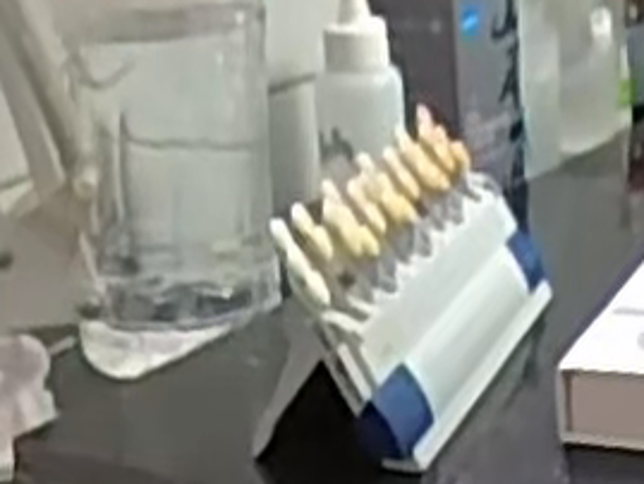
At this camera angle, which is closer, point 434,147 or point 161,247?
point 434,147

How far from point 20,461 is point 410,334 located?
0.15 metres

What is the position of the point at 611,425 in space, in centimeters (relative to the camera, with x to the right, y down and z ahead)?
(9.5, 6.1, 55.6)

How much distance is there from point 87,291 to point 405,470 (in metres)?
0.14

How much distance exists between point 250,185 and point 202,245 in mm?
41

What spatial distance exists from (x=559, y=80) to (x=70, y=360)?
0.33 m

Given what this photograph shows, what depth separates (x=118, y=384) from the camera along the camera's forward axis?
27.64 inches

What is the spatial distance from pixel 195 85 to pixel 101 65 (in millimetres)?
39

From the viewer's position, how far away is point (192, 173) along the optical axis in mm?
755

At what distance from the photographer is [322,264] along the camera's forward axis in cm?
55.1

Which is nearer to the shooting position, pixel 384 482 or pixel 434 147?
pixel 384 482

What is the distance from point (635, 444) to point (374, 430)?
8.7 centimetres

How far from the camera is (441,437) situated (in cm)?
56.3

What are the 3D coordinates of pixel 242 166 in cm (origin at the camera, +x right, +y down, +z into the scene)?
(-3.5, -3.4, 76.8)

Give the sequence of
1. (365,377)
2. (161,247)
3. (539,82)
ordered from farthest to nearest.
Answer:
(539,82), (161,247), (365,377)

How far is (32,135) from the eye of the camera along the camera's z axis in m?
0.59

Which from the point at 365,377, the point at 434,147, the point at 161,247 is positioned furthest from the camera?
the point at 161,247

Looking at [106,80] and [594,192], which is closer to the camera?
[106,80]

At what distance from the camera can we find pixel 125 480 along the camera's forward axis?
58.2 cm

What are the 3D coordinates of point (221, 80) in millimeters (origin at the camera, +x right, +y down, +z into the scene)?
(-40, -65, 690)

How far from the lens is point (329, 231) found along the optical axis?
0.56 m

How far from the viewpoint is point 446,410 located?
57.0 cm

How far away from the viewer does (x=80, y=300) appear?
0.62 meters
